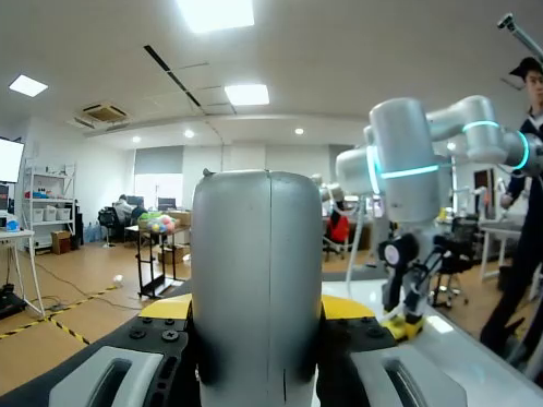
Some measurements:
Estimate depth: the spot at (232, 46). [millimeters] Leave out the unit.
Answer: 1968
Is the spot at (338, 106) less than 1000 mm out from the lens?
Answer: nope
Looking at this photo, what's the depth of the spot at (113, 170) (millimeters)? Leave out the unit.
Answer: 4647
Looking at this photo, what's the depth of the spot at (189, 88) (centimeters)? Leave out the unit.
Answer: 283.8
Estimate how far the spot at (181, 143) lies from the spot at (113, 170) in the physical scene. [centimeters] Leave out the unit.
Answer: 187.2
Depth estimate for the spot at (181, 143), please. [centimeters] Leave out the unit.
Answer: 497.3
